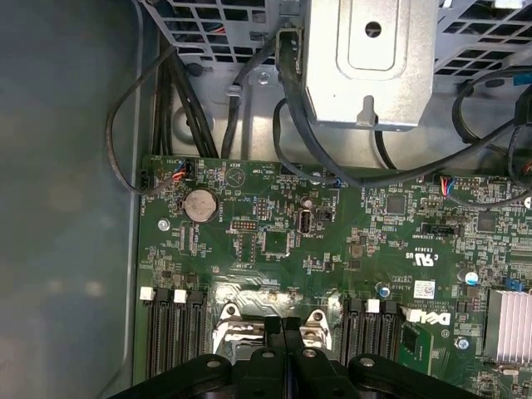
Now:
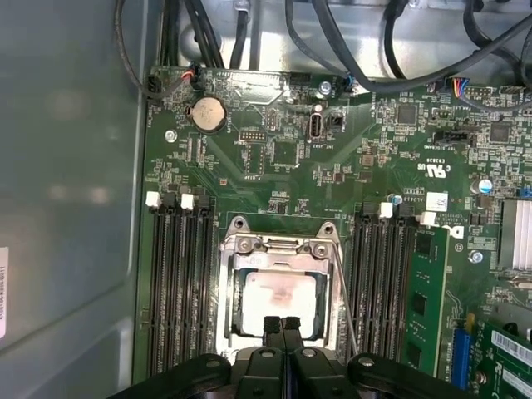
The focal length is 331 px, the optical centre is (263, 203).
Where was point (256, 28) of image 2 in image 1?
[248, 111]
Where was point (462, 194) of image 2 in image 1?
[449, 282]
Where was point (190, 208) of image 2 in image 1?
[183, 302]
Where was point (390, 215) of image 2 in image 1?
[377, 311]
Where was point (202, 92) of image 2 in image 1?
[194, 182]
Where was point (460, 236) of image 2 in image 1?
[447, 323]
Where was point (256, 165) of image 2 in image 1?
[247, 253]
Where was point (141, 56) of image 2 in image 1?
[133, 150]
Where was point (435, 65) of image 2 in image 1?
[425, 149]
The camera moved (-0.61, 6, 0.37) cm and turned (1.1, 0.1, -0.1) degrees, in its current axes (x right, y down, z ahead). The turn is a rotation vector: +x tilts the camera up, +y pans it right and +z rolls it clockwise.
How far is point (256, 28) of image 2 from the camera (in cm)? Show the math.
Same point in image 1: (248, 111)
Lens distortion: small
Without the rotation = (248, 111) rotated by (-1.1, -0.1, 0.1) degrees = (248, 118)
Shift in y = 118 - 28 = 90 px
Pixels from centre = 118 - 203 = -85 px
Depth = (focal length * move down - pixels from centre * move ahead) / shift = (331 * 6 - (-85) * 0.37) / 90 = (1986 - (-31.45)) / 90 = 2017.45 / 90 = 22.4 cm
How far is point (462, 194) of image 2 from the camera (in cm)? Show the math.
Same point in image 1: (449, 282)
Lens distortion: small
Without the rotation = (449, 282) rotated by (-1.1, -0.1, 0.1) degrees = (449, 289)
Shift in y = 289 - 194 = 95 px
Pixels from centre = 289 - 203 = 86 px
Depth = (focal length * move down - pixels from centre * move ahead) / shift = (331 * 6 - 86 * 0.37) / 95 = (1986 - 31.82) / 95 = 1954.18 / 95 = 20.6 cm
